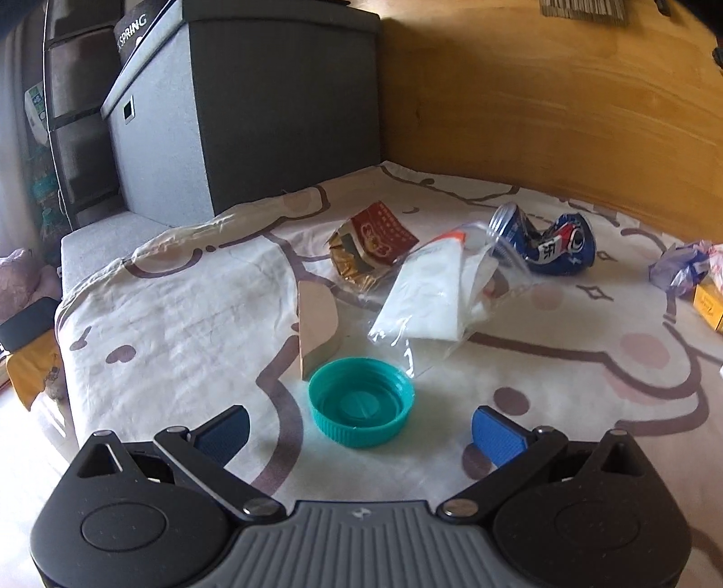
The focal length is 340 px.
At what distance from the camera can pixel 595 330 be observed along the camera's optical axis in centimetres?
20.6

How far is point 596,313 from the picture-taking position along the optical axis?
0.222 m

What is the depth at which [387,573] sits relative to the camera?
44 millimetres

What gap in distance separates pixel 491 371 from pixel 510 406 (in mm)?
28

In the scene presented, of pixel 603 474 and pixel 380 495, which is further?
pixel 380 495

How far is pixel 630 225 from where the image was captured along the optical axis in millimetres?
350

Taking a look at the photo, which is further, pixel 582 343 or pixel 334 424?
pixel 582 343

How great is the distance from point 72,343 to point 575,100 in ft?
2.214

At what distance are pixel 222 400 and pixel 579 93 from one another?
0.565m

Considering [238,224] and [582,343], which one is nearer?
[582,343]

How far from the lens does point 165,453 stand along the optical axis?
7.7 cm

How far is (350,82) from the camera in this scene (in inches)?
17.93

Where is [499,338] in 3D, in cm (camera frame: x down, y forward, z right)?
(0.5, 20.8, 9.1)

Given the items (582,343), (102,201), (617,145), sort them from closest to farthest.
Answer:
(582,343)
(617,145)
(102,201)

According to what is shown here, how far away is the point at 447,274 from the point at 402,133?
0.478m

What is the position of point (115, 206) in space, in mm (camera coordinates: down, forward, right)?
(-389, 807, -773)

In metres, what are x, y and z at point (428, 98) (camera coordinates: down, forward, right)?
(-0.402, 0.477, 0.119)

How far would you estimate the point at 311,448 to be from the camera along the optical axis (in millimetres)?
148

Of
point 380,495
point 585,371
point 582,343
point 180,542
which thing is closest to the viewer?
point 180,542

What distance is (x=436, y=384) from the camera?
0.179 metres

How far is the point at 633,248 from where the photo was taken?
315mm

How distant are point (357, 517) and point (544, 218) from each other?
0.458 meters

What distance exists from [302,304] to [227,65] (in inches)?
13.81
